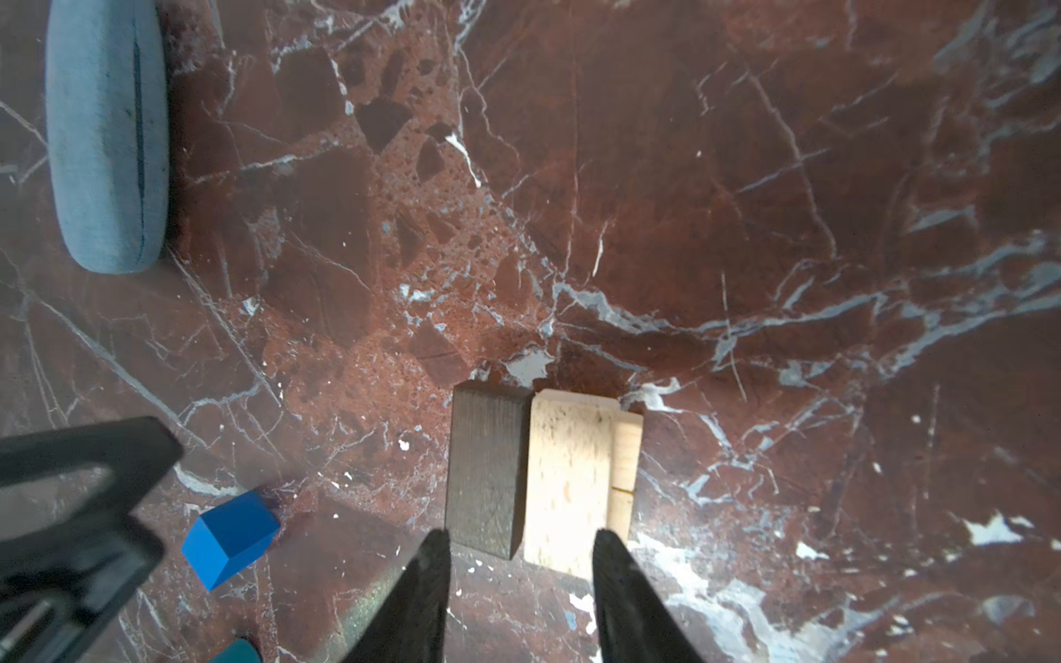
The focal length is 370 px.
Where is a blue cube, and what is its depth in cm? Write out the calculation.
Position in the image: (230, 535)
Endpoints: (211, 509), (248, 565)
Size in the image = √((248 - 211)² + (565 - 509)²) = 67 px
True size ≈ 3.7 cm
Depth = focal length × true size / size in the image = 370 × 3.7 / 67 = 20.4 cm
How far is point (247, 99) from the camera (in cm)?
20.7
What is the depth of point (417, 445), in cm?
18.7
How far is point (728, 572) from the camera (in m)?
0.14
